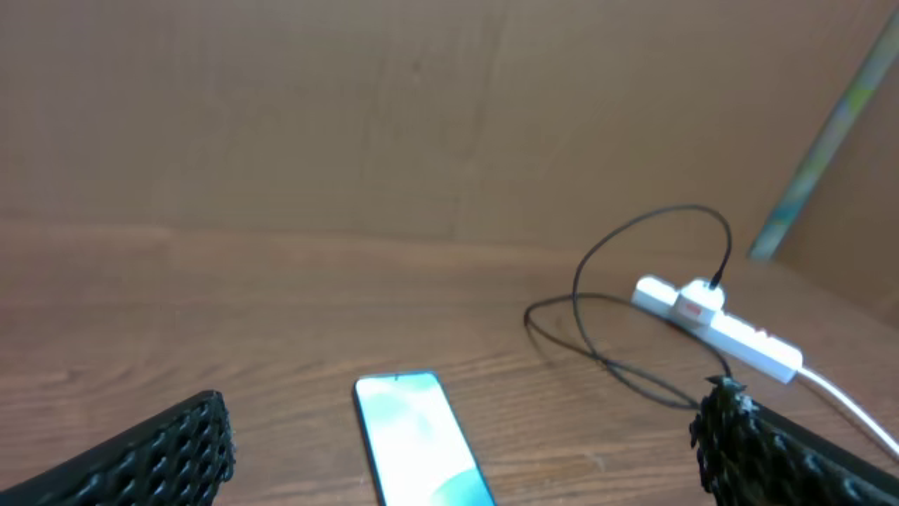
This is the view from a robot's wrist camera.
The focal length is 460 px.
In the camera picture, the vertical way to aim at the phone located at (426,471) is down.
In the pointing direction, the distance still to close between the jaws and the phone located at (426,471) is 15.0 cm.
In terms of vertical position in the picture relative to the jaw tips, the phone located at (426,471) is further down.
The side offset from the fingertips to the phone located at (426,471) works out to 1.7 cm to the left.
